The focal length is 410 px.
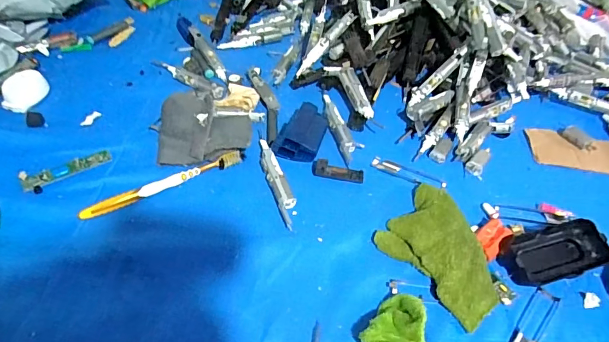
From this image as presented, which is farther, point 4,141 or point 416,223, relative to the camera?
point 4,141

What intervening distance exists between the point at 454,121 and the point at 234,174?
30.0 cm

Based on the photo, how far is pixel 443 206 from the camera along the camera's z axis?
17.45 inches

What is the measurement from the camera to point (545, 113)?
60.7 cm

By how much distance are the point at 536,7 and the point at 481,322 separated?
0.540 meters

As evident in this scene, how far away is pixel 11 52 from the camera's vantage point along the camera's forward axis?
0.600m

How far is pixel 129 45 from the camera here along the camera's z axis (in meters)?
0.639

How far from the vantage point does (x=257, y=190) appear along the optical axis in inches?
18.41

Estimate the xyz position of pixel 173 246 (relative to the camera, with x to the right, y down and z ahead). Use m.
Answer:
(-0.132, 0.076, 0.414)

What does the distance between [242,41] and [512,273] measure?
500mm

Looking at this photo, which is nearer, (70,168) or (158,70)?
(70,168)

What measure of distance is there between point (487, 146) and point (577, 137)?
0.439ft

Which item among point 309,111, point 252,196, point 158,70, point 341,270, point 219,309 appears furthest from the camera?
point 158,70

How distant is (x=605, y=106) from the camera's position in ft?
1.962

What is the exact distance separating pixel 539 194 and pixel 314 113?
0.964ft

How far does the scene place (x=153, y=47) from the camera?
0.640 metres

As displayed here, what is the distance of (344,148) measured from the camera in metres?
0.513

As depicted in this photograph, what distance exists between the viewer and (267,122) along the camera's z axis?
54.9cm

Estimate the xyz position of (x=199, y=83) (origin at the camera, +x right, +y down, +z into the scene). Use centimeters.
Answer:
(-14.7, -12.1, 57.4)

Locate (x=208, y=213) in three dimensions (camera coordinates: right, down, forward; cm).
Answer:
(-10.4, 4.6, 44.5)

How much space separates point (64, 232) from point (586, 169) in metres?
0.628

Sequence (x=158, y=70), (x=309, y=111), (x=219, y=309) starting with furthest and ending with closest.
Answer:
1. (x=158, y=70)
2. (x=309, y=111)
3. (x=219, y=309)

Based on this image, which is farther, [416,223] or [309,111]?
[309,111]
